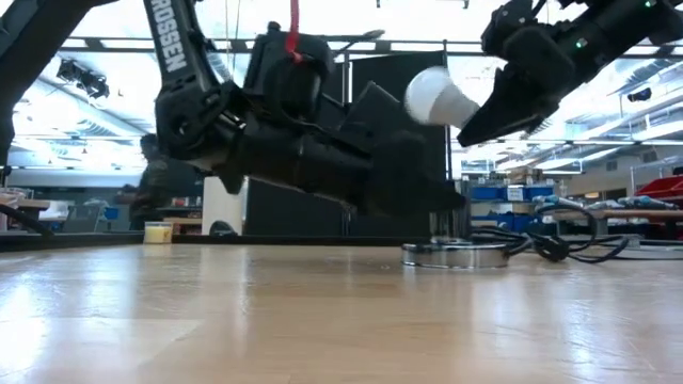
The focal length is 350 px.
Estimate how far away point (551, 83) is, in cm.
27.6
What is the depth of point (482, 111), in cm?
35.7
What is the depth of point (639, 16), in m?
0.309
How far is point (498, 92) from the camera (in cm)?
34.5
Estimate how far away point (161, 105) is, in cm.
30.7
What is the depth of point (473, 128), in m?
0.365
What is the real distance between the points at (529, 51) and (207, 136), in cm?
27.8
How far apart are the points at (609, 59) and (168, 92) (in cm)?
40.2
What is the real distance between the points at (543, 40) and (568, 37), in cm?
7.8
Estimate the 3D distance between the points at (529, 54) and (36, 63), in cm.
49.7
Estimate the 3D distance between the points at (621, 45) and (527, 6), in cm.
9.2
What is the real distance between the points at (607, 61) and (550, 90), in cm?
9.7
